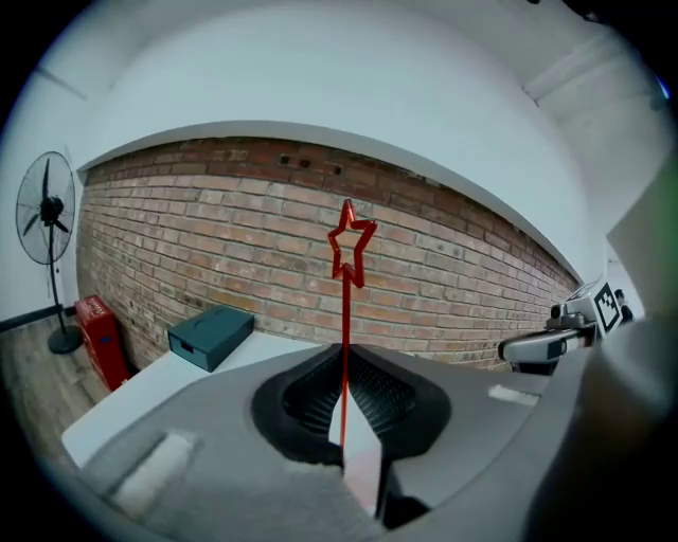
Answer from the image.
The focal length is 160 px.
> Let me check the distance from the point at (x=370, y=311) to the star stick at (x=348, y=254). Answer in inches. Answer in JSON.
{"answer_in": 8.6}
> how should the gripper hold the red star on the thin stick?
grip it gently by the stick so the star doesn't get bent or snapped.
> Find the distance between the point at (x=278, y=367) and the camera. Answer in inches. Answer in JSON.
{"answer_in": 2.6}
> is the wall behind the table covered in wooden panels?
no, it's brick
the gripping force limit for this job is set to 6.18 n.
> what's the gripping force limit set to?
6.18 n
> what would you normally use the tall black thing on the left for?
it's a fan, so it's for blowing air around to cool the room.
